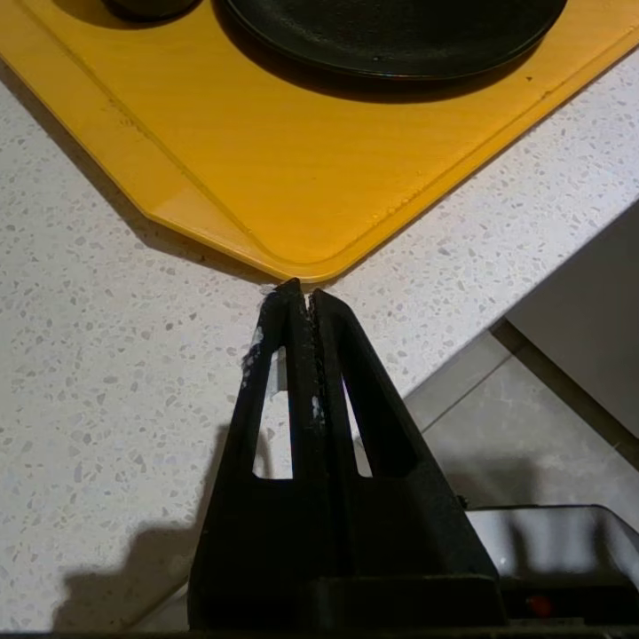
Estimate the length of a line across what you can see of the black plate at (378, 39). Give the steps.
Real size ~ 15.5 cm
Endpoints: (258, 39), (540, 39)
Size in the image = 540 - 258 = 282 px
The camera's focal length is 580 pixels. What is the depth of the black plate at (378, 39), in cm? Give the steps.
Depth = focal length * real size / size in the image = 580 * 15.5 / 282 = 31.9 cm
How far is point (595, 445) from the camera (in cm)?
110.3
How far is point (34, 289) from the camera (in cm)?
27.3
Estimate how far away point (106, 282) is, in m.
0.274
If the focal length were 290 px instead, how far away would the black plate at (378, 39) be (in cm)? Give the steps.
Depth = focal length * real size / size in the image = 290 * 15.5 / 282 = 15.9 cm
